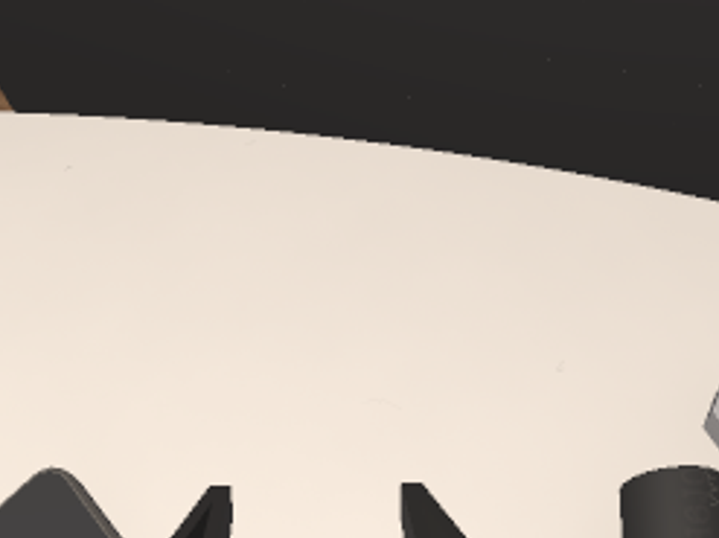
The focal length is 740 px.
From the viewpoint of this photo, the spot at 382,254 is 22.8 centimetres away.
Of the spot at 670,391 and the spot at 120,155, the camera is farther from the spot at 120,155.
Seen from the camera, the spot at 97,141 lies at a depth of 28.4 centimetres.
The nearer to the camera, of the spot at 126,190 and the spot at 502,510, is the spot at 502,510.
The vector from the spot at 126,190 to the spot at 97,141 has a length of 3.7 centimetres.
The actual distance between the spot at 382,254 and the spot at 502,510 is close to 8.8 centimetres.
